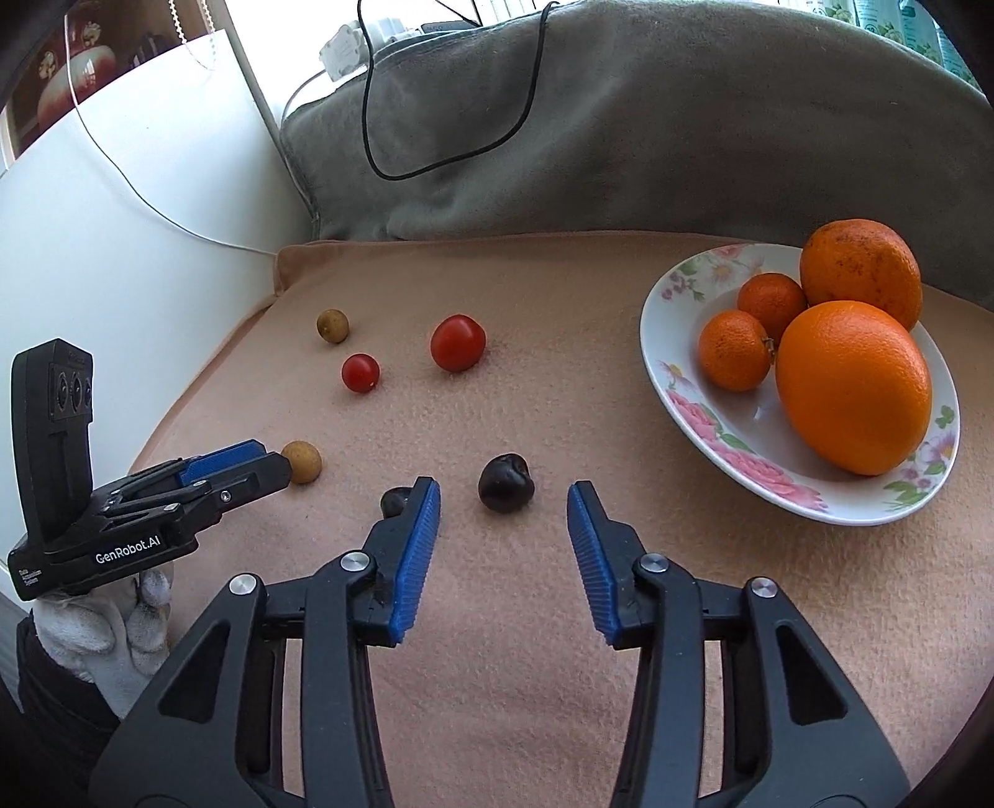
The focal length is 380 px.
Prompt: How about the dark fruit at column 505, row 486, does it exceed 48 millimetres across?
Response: No.

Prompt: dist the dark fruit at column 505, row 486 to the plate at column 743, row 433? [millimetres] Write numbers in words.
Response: One hundred one millimetres.

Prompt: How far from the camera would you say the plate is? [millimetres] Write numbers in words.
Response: One hundred thirty-four millimetres.

